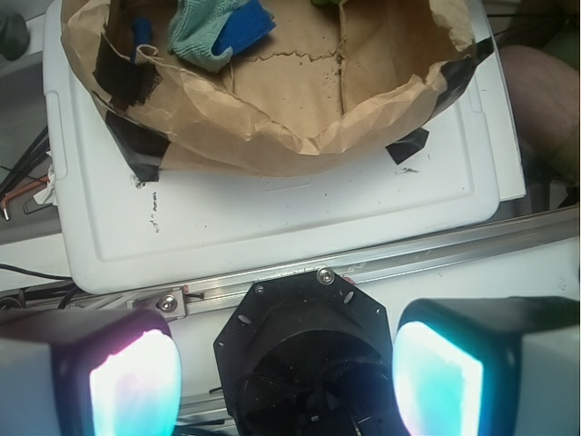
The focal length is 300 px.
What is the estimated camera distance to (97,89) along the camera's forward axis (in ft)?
0.400

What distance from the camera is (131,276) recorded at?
0.762 ft

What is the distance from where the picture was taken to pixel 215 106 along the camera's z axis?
0.405 ft

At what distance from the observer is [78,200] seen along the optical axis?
0.232 meters

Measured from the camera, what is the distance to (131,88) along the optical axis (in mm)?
123

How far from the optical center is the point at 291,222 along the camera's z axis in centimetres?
24.1

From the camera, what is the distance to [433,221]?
24.6cm
